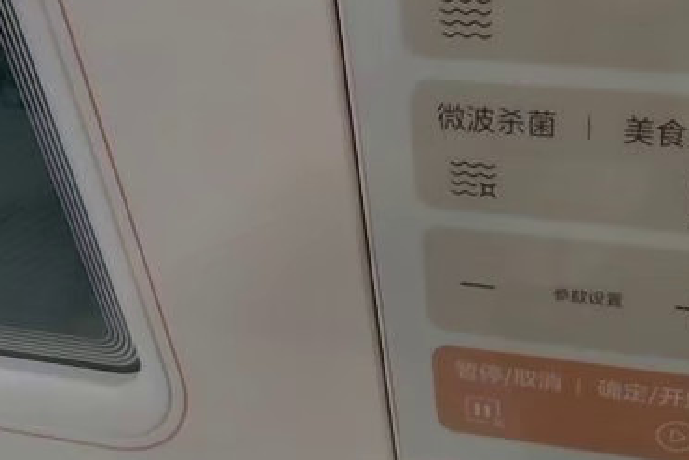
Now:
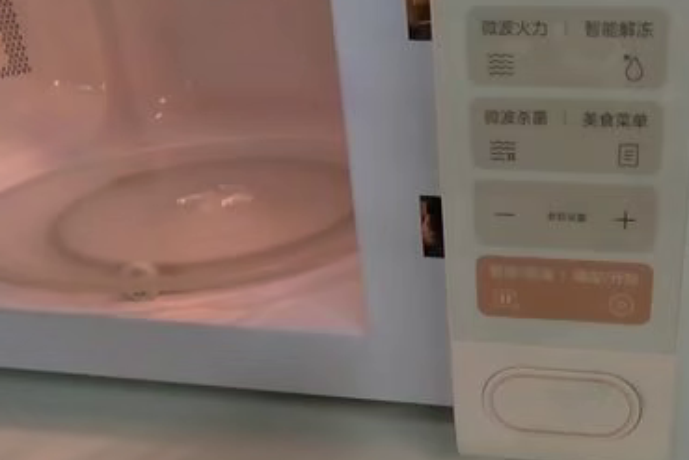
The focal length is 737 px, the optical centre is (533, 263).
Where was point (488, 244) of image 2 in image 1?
[452, 330]
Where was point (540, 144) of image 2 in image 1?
[544, 171]
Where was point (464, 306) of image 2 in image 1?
[415, 415]
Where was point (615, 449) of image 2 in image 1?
out of view
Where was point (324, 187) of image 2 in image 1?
hidden
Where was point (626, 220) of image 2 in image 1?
out of view
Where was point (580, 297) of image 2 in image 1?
[606, 418]
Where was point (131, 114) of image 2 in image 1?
hidden
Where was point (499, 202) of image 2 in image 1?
[469, 264]
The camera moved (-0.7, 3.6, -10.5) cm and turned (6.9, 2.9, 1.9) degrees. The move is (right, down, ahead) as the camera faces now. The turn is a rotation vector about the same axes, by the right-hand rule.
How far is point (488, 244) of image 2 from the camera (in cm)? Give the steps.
Match in image 1: (452, 330)
Lens distortion: small
Corrected for the turn = (452, 330) rotated by (-6.9, -2.9, -1.9) degrees = (416, 425)
Disparity in y = 425 − 244 = 181 px
Pixels from centre = 425 − 263 = 162 px
Depth = (focal length × move down − pixels from centre × move ahead) / disparity = (737 × 3.6 − 162 × (-10.5)) / 181 = (2653.2 − (-1701)) / 181 = 4354.2 / 181 = 24.1 cm
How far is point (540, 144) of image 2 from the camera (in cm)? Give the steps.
Match in image 1: (544, 171)
Lens distortion: small
Corrected for the turn = (544, 171) rotated by (-6.9, -2.9, -1.9) degrees = (505, 261)
Disparity in y = 261 − 144 = 117 px
Pixels from centre = 261 − 263 = -2 px
Depth = (focal length × move down − pixels from centre × move ahead) / disparity = (737 × 3.6 − (-2) × (-10.5)) / 117 = (2653.2 − 21) / 117 = 2632.2 / 117 = 22.5 cm
